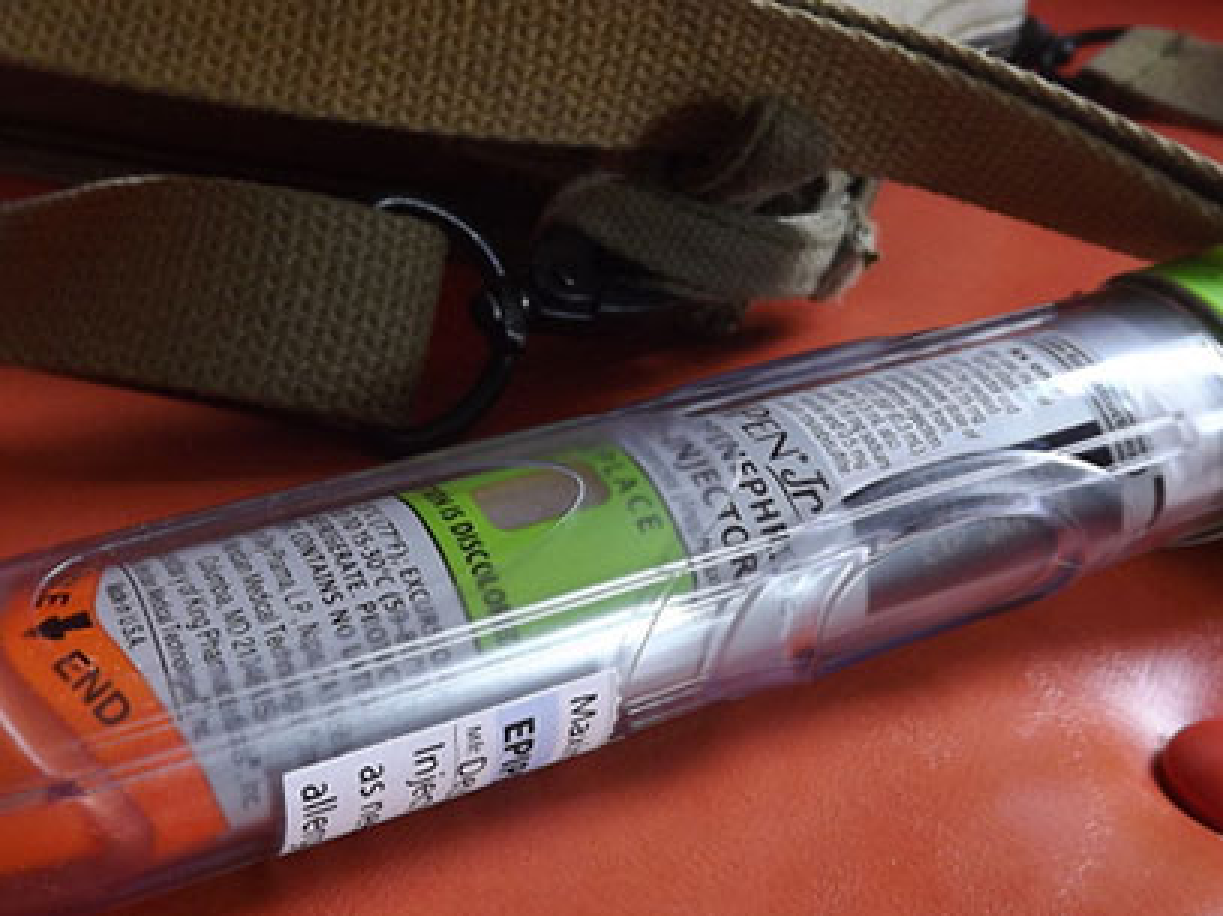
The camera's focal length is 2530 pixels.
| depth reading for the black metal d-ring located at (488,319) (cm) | 29 |
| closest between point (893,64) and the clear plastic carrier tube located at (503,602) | clear plastic carrier tube located at (503,602) |
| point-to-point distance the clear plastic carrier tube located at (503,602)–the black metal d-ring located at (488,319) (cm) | 7 |
